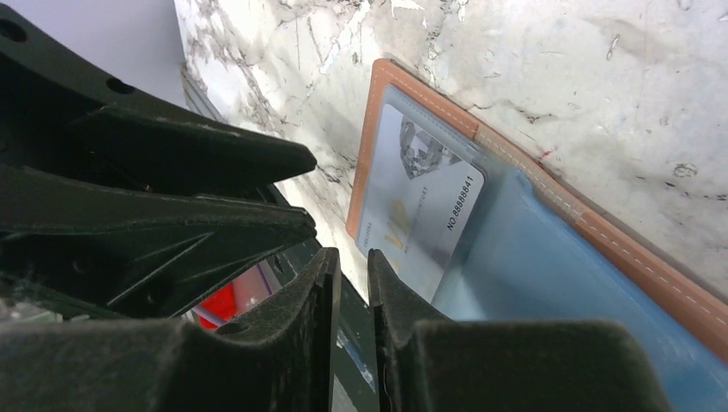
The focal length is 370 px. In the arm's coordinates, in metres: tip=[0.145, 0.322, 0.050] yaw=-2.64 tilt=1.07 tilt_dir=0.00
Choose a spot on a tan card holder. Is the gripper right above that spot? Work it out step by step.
Tan card holder: at (686, 300)
Spot straight below the gripper: (408, 236)
Offset right in the picture ~ 0.092 m
Offset up in the picture ~ 0.022 m (as if seen from straight overhead; perspective puts the point's pixel below the landing spot)
Picture right, in the arm's axes = (cos(yaw), sin(yaw)) = (cos(-2.64), sin(-2.64)) = (-0.877, -0.481)
Picture up, in the arm's axes = (-sin(yaw), cos(yaw)) = (0.481, -0.877)
Move = offset right * picture right + offset up * picture up = 0.092 * (-0.877, -0.481) + 0.022 * (0.481, -0.877) = (-0.070, -0.064) m
New position = tip + move = (0.145, 0.322) + (-0.070, -0.064) = (0.075, 0.258) m
Length of the move = sqrt((-0.070)**2 + (-0.064)**2) = 0.095 m
Lined up (within 0.02 m)? 0.095 >= 0.02, so no
